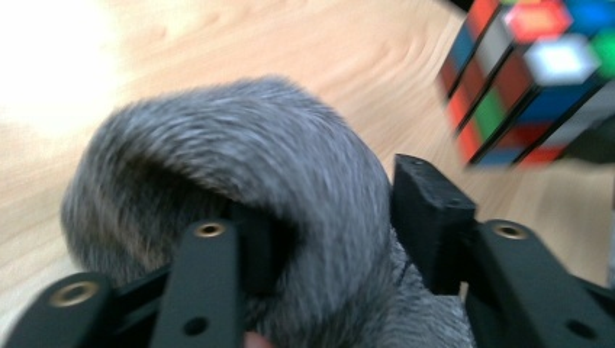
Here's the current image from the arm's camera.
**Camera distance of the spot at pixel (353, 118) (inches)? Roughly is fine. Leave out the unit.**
9

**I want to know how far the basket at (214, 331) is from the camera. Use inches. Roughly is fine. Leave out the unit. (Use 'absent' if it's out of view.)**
absent

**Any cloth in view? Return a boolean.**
True

